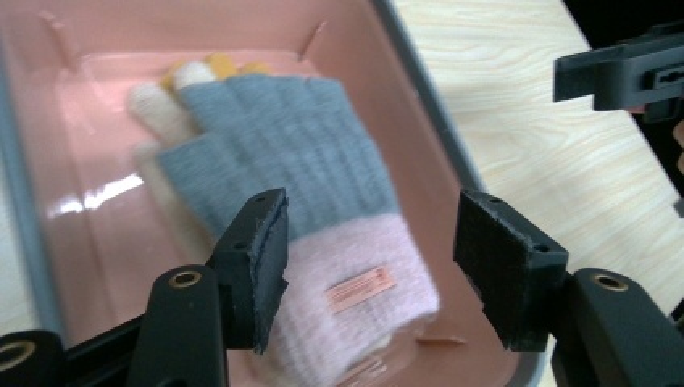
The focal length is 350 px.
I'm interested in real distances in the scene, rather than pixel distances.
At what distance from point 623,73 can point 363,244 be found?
0.14m

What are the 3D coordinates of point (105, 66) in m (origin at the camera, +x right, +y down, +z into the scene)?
(-0.144, -0.077, 0.211)

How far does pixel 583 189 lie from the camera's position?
1.354 feet

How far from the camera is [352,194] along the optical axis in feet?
0.56

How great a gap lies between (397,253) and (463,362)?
94 mm

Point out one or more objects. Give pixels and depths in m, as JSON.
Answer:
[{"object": "pink cuff", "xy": [365, 255], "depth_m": 0.154}]

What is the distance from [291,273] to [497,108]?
34.7cm

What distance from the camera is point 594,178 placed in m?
0.43

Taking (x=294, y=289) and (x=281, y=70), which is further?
(x=281, y=70)

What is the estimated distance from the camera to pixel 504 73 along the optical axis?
42.4 cm

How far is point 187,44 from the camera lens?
234mm

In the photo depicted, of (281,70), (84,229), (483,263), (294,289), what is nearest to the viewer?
(483,263)

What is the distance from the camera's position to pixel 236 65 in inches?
9.95

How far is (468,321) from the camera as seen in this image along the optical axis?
0.706 ft

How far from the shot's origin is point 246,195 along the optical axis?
147mm

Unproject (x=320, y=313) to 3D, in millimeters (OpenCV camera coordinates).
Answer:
(-8, 46, 134)

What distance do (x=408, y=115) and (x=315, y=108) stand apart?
6.2cm
